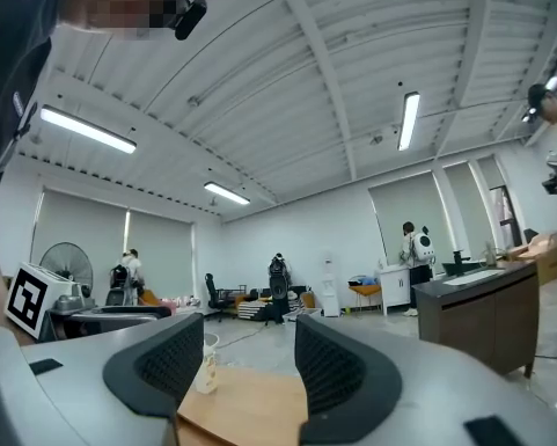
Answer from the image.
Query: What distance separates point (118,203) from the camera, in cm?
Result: 255.8 cm.
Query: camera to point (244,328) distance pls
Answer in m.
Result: 2.905 m.
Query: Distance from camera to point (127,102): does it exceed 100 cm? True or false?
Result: True.
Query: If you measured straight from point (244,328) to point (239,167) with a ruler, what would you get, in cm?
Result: 297.5 cm.
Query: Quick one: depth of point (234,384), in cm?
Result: 65.1 cm.
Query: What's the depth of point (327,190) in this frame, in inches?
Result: 159.6 in.
